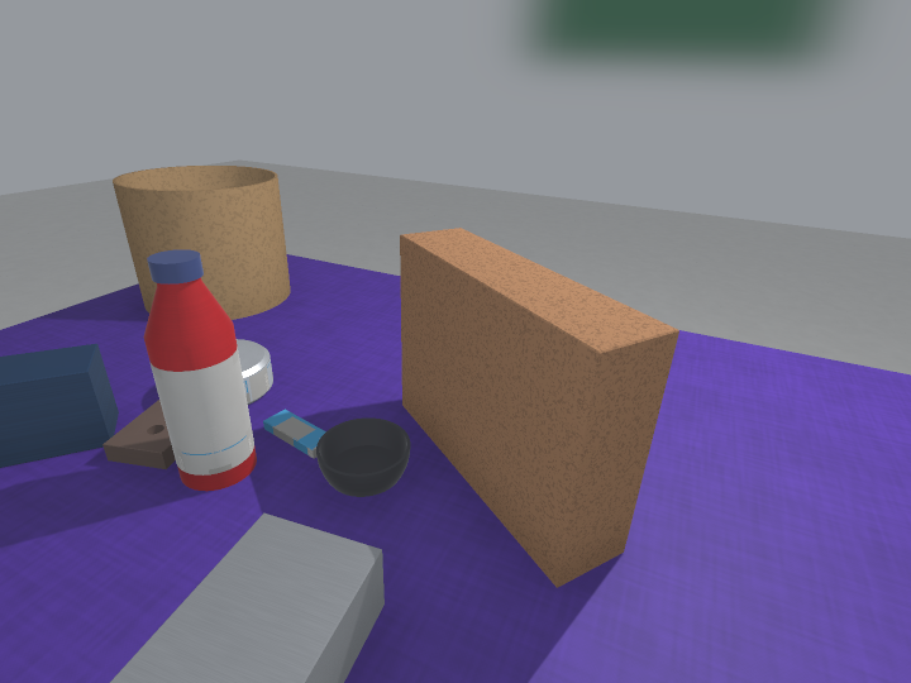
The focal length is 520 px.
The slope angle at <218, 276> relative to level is 90 deg.
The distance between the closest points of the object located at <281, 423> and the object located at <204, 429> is 0.023 m.
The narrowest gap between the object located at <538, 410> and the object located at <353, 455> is 0.028 m.
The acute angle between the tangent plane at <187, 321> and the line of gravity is 23 deg.
